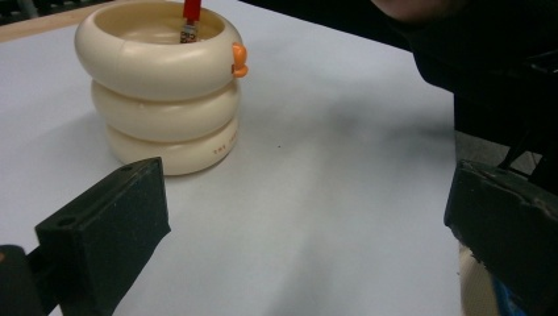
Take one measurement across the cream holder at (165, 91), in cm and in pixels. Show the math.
True span: about 9.5 cm
Edges: (91, 88), (238, 88)
Apparent span = 238 - 91 = 147 px
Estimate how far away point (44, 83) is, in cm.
28.0
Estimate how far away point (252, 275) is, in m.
0.17
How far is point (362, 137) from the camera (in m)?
0.29
